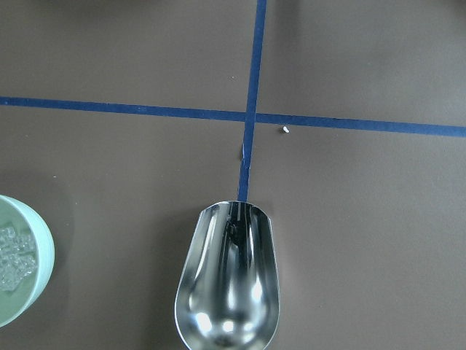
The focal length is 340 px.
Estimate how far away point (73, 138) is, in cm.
38.2
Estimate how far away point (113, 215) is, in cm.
37.2
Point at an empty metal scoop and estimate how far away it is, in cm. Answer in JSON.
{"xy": [228, 287], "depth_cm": 32.9}
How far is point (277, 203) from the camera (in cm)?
35.0
